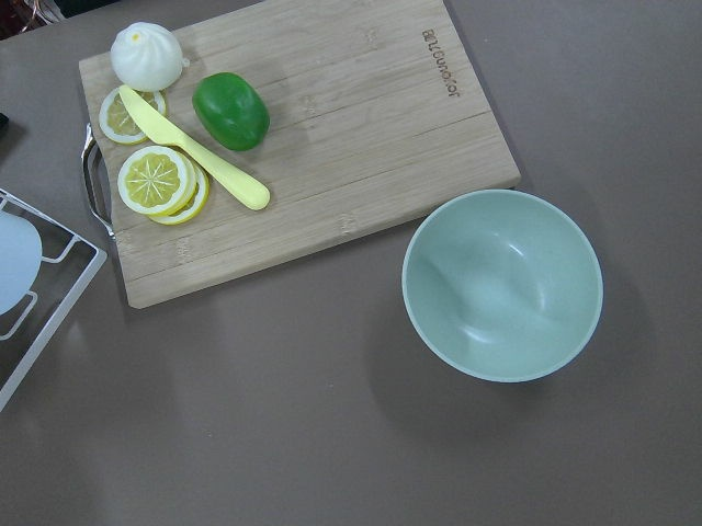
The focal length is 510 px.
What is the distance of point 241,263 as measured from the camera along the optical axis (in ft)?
1.335

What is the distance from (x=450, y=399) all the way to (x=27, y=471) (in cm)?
33.1

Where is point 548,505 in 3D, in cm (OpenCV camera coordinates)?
(14.2, 17.2, 36.5)

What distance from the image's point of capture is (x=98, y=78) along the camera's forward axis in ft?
1.514

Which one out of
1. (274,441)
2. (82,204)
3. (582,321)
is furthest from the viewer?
(82,204)

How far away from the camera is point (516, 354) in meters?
0.375

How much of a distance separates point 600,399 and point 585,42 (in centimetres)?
30.8

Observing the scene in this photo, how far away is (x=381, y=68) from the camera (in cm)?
44.2

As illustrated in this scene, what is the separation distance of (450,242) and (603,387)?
158 millimetres

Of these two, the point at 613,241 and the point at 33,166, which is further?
the point at 33,166

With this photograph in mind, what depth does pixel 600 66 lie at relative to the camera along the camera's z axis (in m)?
0.446

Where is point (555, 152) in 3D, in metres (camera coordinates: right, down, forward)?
(0.172, -0.096, 0.431)

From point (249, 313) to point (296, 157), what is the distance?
136mm

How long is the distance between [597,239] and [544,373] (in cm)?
14.0

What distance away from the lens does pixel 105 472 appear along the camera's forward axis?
38.9 cm

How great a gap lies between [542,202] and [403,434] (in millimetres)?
200

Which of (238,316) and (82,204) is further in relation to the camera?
(82,204)

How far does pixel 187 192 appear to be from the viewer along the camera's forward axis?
1.334ft

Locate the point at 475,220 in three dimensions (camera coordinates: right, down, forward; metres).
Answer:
(0.095, -0.035, 0.393)

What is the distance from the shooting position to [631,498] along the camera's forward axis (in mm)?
363

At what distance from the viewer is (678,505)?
36.0 centimetres

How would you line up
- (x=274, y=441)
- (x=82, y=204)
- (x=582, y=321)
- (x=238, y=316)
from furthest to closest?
(x=82, y=204), (x=238, y=316), (x=274, y=441), (x=582, y=321)
